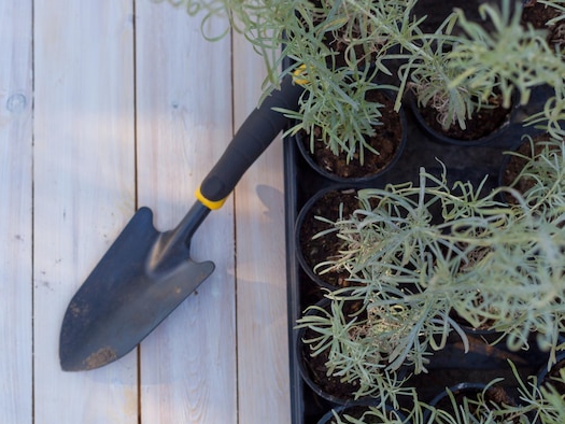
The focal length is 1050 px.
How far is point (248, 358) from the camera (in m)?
0.913
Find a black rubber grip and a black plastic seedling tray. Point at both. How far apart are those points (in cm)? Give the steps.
Black rubber grip: pixel (251, 141), depth: about 84.2 cm
Black plastic seedling tray: pixel (400, 173), depth: about 86.1 cm
Gap in the image plane: about 12.6 cm
Depth gap = 86.1 - 84.2 = 1.9 cm
Total distance = sqrt(gap in the image plane^2 + depth gap^2) = sqrt(12.6^2 + 1.9^2) = 12.7 cm
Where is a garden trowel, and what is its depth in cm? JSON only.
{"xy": [160, 255], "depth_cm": 90.3}
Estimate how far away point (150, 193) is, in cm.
92.2
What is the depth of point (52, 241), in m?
0.917
